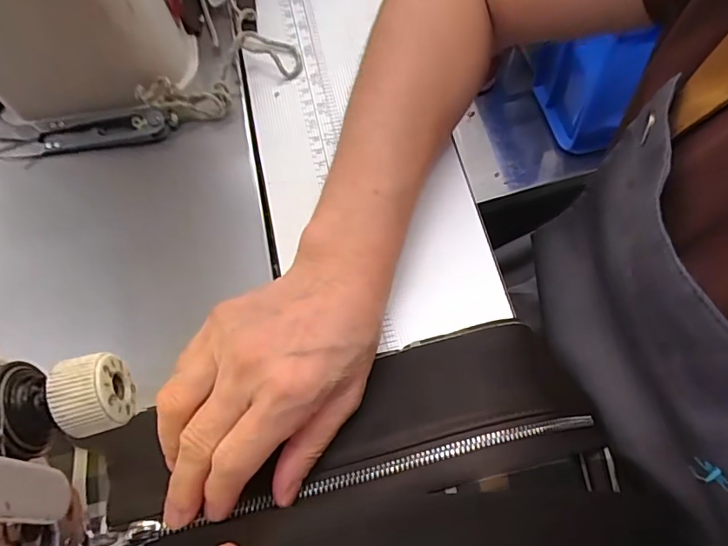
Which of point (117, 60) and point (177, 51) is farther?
point (177, 51)

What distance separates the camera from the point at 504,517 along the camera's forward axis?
8.00 inches

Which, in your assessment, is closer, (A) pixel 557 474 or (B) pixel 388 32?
(A) pixel 557 474

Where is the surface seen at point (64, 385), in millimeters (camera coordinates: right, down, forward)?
(-70, 27, 127)

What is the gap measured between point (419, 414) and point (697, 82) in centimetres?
19.5

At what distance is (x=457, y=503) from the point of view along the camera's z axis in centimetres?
20.6

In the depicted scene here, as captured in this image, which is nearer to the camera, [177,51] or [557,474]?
[557,474]

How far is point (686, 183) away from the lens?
0.626 ft

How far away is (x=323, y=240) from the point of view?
252mm

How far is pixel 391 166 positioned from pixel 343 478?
0.16 metres

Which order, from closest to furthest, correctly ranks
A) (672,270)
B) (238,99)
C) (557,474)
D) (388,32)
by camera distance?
(672,270) → (557,474) → (388,32) → (238,99)

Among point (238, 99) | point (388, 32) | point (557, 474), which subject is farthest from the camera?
point (238, 99)

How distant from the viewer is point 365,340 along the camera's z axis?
23.2 cm

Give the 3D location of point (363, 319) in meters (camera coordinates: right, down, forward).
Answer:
(0.001, 0.023, 0.236)

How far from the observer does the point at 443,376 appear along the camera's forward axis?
0.24m

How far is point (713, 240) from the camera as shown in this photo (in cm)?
18.4

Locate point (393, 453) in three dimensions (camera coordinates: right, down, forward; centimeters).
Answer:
(1.5, 8.7, 23.0)

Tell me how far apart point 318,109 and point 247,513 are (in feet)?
0.79

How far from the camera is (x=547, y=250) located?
33.5 cm

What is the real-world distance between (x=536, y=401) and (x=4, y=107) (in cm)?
35.6

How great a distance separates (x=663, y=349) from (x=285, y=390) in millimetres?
156

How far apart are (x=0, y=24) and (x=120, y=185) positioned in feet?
0.67

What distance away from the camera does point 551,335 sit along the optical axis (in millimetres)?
321
